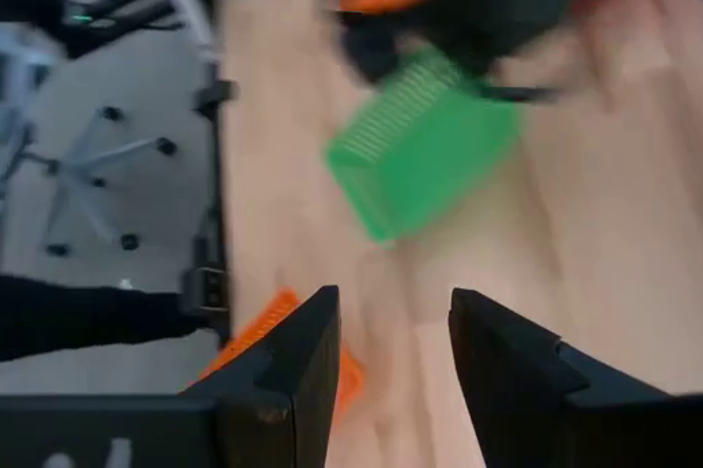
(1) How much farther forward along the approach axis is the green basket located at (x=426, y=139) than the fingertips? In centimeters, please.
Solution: 33.6
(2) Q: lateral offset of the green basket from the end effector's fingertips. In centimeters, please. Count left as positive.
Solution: -5.6
